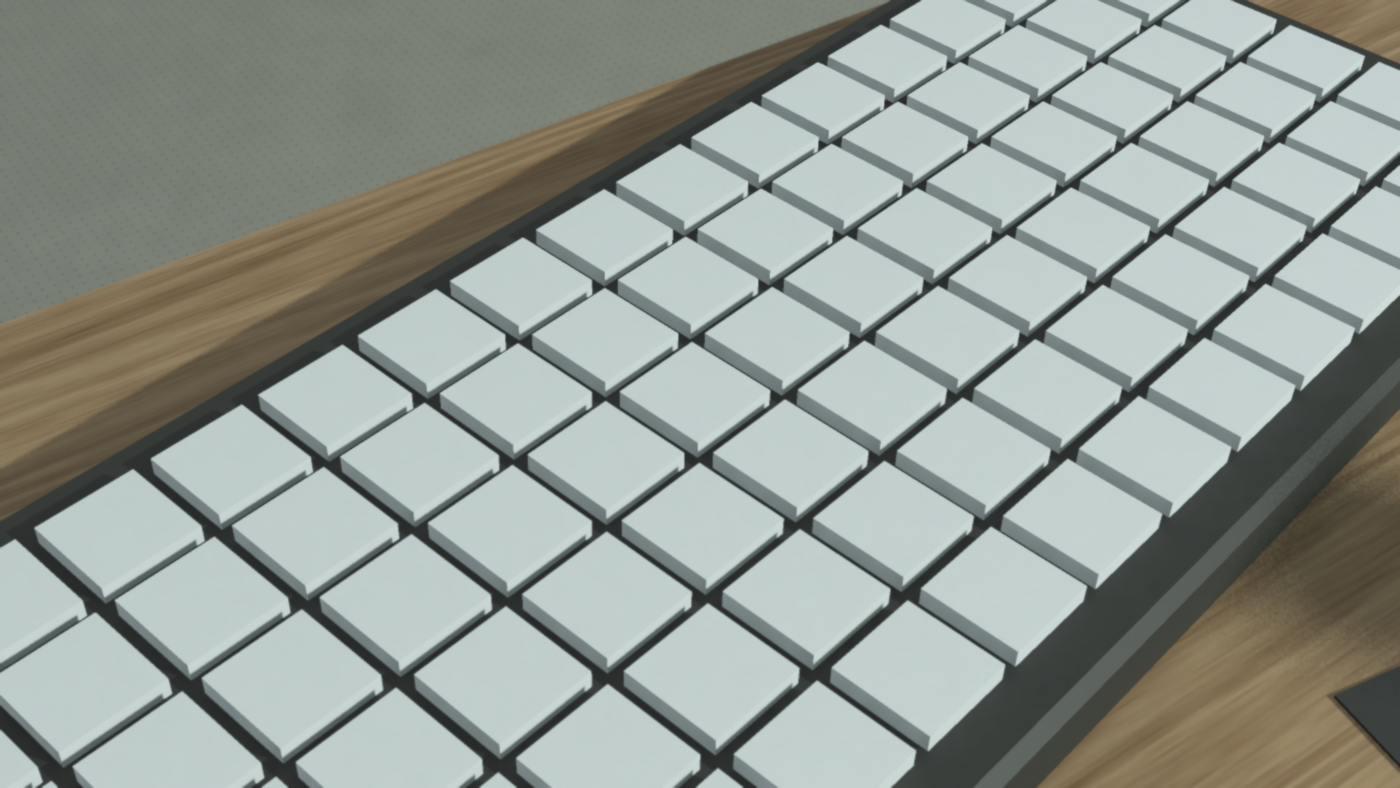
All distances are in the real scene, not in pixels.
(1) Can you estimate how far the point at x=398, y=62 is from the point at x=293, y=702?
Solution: Approx. 58.6 in.
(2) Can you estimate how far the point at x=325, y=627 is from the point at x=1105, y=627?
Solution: Approx. 4.1 in.
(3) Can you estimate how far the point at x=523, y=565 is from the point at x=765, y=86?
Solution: Approx. 5.1 in.
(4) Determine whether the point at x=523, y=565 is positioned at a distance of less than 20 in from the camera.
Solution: Yep.
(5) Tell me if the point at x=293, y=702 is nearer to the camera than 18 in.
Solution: Yep.
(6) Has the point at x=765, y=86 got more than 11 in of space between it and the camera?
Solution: Yep.
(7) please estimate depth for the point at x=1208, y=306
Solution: Approx. 11.7 in.
